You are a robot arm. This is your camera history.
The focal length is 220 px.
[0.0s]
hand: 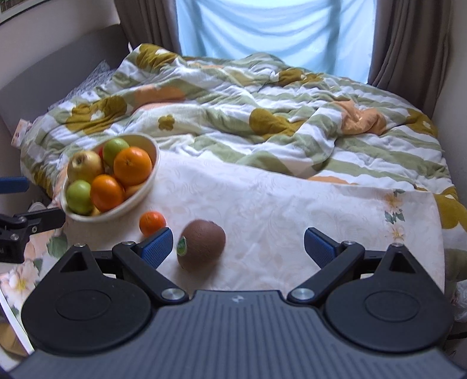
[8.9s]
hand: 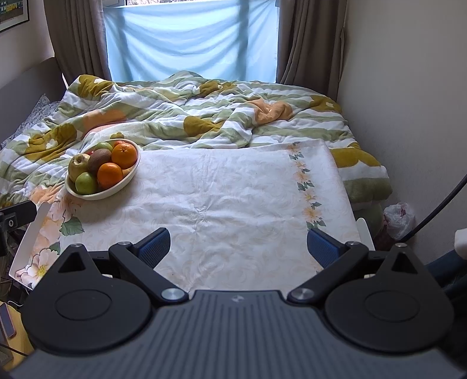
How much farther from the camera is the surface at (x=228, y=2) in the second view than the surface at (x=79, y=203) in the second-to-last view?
80.5 cm
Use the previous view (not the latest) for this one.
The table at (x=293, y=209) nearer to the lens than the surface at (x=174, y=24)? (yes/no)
yes
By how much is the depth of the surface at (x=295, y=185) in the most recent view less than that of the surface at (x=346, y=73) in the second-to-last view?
68.1 cm
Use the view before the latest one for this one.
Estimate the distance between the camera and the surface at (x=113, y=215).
~26.6 cm
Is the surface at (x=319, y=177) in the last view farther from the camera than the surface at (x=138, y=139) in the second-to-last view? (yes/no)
yes
